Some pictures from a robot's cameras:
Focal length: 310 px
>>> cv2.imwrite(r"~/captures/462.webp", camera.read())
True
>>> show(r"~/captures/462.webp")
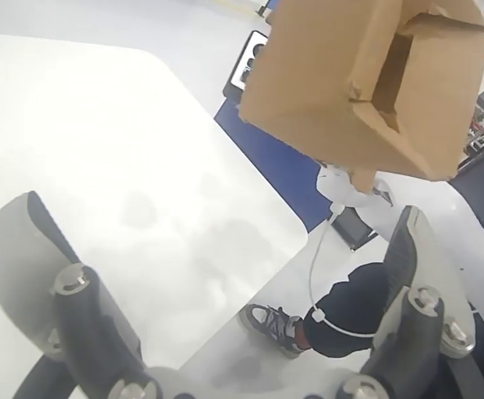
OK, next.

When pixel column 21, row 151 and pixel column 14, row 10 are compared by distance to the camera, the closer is pixel column 21, row 151.
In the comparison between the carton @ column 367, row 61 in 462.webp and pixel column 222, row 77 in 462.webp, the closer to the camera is the carton @ column 367, row 61 in 462.webp.
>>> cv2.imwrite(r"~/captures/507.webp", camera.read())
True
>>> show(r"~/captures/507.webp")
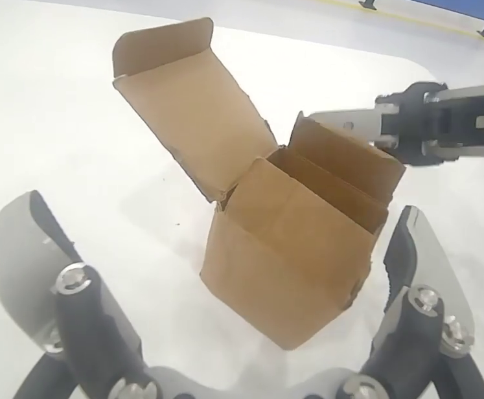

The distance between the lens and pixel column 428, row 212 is thirty-one centimetres.
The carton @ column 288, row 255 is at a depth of fifteen centimetres.
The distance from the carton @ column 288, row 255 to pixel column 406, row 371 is eight centimetres.
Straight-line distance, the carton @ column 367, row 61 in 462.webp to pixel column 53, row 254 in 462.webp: eleven centimetres.
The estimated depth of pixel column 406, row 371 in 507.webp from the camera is six centimetres.
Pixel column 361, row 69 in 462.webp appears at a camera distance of ten centimetres.
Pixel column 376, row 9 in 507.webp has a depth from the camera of two hundred eighty-seven centimetres.
